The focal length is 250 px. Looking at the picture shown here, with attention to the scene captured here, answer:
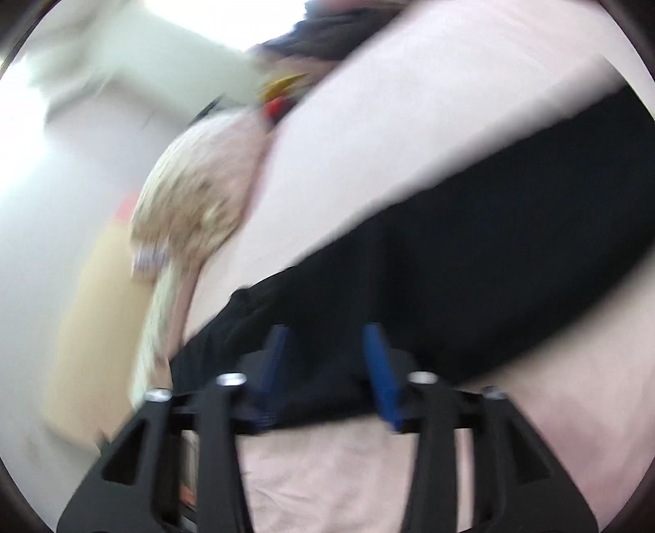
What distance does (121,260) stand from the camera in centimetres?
100.1

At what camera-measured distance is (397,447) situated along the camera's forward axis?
0.434 ft

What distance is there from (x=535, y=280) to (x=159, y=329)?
0.868 metres

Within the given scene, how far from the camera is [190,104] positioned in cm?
182.2

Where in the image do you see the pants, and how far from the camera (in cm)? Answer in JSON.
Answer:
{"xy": [470, 287], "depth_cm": 14.4}

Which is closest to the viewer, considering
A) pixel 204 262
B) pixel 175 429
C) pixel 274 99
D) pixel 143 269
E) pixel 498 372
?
pixel 175 429

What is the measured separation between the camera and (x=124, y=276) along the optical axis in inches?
38.50

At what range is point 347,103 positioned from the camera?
513 millimetres

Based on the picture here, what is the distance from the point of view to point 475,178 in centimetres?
17.3

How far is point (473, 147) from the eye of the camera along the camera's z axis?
0.623 ft

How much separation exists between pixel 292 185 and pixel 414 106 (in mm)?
292

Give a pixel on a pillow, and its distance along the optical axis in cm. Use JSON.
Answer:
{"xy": [200, 192], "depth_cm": 61.2}

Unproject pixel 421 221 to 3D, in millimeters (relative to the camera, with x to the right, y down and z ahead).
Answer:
(79, -38, 198)

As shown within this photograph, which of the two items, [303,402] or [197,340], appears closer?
[303,402]

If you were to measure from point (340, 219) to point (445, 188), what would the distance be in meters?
0.145

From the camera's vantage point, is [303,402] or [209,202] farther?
[209,202]

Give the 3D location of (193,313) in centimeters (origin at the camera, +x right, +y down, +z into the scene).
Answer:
(-39.7, 13.9, 67.2)

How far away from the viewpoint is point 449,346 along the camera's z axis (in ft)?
0.448

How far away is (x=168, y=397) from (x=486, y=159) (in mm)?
256
